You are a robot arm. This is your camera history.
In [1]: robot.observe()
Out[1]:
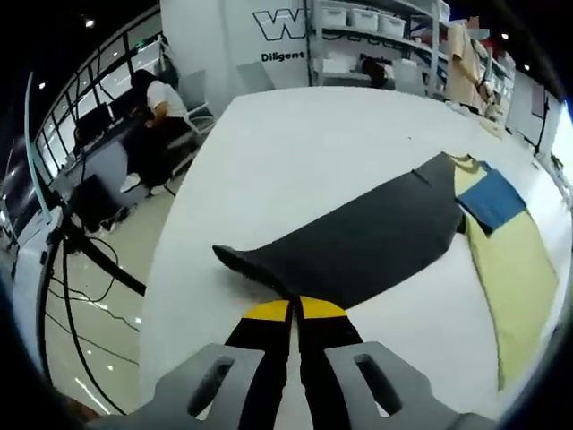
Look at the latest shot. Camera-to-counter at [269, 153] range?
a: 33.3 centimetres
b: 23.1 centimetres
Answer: a
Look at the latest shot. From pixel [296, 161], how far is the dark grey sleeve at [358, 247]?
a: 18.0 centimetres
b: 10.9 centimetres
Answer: a
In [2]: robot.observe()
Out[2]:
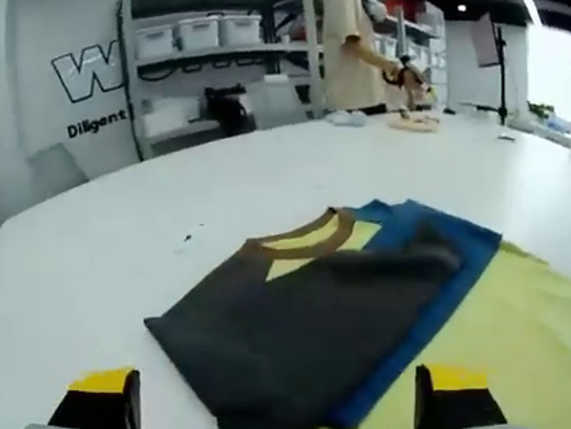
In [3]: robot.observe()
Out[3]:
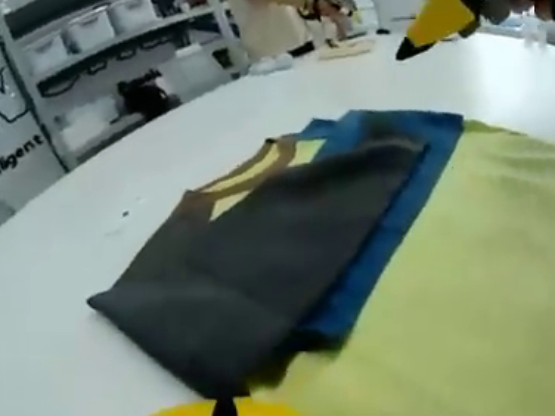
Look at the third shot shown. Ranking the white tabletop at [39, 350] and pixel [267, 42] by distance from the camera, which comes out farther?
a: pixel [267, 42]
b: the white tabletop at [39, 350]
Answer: a
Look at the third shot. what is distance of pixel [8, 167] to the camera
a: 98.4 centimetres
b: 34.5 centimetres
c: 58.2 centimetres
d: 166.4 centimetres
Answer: d
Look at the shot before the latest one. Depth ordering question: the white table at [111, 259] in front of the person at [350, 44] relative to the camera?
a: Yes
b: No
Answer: a
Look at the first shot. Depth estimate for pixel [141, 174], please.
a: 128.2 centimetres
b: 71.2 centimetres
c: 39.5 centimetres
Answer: a
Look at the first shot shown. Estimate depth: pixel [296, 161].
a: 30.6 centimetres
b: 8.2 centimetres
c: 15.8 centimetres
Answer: a
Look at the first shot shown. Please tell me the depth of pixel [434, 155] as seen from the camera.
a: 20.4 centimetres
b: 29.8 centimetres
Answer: b
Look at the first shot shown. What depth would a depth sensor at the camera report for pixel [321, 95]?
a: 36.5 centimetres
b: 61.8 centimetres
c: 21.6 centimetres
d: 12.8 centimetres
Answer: b
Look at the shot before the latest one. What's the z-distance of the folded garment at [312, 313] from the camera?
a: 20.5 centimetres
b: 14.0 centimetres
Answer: a
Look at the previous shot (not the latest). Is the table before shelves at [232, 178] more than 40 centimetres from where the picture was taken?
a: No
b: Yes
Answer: b
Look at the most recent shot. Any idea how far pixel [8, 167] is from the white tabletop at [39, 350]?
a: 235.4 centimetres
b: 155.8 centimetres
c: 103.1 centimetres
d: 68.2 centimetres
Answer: a
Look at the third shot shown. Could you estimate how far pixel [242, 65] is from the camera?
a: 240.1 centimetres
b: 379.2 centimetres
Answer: a
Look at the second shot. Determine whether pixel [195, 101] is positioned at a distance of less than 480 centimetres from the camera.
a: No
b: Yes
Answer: b
